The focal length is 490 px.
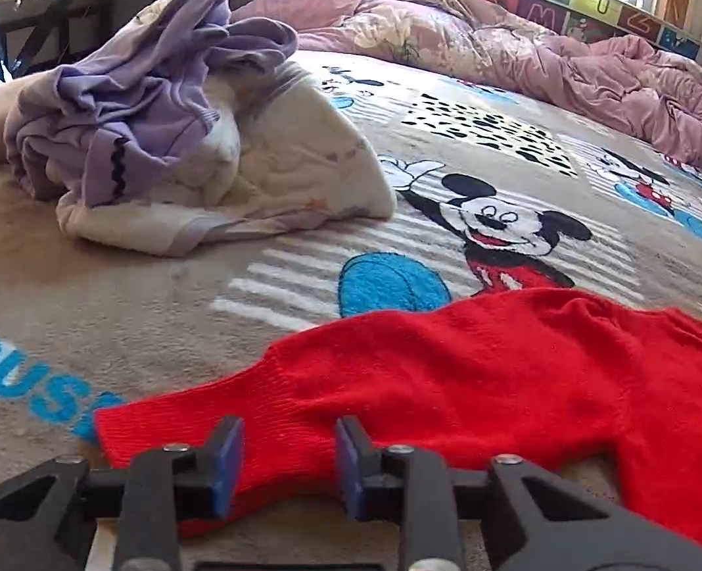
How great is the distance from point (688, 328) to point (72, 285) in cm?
45.6

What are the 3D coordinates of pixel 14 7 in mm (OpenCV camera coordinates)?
(-796, -713, 849)

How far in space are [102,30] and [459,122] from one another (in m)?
1.783

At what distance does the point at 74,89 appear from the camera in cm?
26.9

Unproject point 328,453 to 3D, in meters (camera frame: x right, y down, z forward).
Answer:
(-0.008, 0.066, 0.184)

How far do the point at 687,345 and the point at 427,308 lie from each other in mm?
225

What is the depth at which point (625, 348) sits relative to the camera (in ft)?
0.925

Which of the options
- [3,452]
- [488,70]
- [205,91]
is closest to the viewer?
[3,452]

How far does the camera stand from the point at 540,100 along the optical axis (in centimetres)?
123.7

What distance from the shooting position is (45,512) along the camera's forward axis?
0.203 ft

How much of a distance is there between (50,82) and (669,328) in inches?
19.32

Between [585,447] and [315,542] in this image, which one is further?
[585,447]

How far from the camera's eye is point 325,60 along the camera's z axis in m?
1.057

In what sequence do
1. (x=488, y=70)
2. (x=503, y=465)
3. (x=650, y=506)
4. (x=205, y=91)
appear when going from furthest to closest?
(x=488, y=70)
(x=205, y=91)
(x=650, y=506)
(x=503, y=465)

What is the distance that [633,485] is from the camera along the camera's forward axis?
0.196 meters

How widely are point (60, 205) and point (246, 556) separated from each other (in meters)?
0.264

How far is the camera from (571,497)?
2.94 inches

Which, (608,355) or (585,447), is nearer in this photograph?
(585,447)

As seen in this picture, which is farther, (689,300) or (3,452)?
(689,300)

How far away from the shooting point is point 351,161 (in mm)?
362

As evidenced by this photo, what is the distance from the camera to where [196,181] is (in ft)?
1.082

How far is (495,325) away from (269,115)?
0.777 ft

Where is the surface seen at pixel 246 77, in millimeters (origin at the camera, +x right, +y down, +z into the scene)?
(-83, -174, 377)
